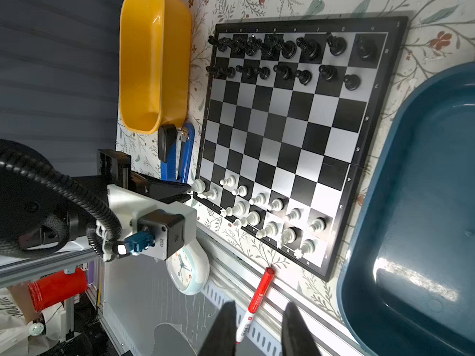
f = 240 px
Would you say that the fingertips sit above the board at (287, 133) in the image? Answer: No.
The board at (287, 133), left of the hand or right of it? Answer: Going by the photo, right.
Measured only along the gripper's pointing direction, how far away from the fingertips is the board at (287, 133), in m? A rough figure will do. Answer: 0.25 m more.
